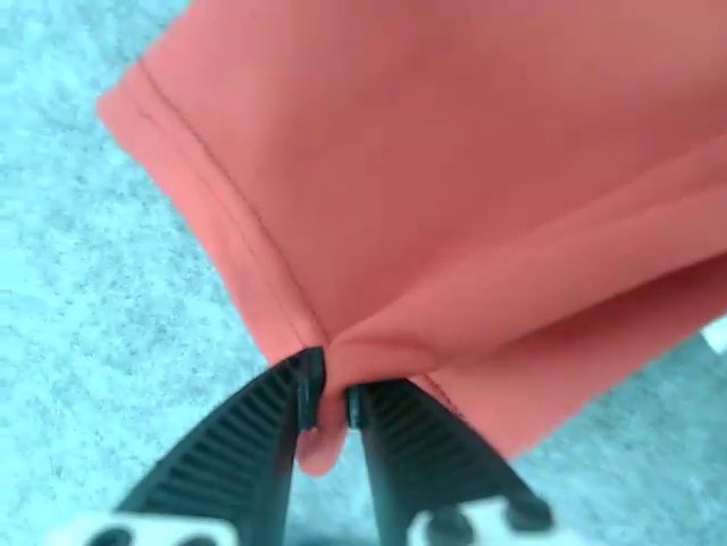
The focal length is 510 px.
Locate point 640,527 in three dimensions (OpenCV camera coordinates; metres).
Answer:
(0.079, 0.072, 0.146)

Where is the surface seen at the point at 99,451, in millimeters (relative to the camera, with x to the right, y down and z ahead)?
(-92, 62, 180)

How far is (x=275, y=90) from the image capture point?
5.23 inches

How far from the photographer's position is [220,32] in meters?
0.134

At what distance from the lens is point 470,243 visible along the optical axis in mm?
132

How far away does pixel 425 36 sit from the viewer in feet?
0.406

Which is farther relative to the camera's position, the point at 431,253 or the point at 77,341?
the point at 77,341

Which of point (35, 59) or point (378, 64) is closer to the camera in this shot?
point (378, 64)

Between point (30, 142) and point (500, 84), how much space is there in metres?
0.142

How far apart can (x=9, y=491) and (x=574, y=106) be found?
23.3 centimetres

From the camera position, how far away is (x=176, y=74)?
0.458 ft

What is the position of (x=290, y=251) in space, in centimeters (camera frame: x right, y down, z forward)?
(-2.0, -0.6, 14.2)

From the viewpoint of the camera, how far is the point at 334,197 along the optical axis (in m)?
0.137

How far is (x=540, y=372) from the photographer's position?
0.429 ft

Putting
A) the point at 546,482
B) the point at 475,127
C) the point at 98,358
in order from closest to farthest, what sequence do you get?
the point at 475,127 → the point at 546,482 → the point at 98,358

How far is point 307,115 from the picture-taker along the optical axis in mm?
133

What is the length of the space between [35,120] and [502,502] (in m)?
0.167

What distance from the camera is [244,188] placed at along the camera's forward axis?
0.465 feet

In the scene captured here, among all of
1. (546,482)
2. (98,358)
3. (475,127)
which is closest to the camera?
(475,127)

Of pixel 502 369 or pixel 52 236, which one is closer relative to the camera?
pixel 502 369

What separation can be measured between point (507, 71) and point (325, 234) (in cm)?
6.0

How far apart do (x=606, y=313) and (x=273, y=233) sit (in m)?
0.088

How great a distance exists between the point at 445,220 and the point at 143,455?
131 millimetres
